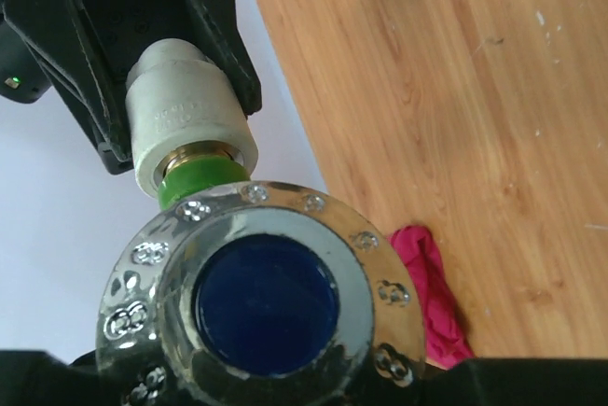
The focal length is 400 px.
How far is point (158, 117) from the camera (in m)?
0.112
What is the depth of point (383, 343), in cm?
7.1
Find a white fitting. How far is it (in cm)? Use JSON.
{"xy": [184, 109], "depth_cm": 11.2}
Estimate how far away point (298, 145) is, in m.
0.742
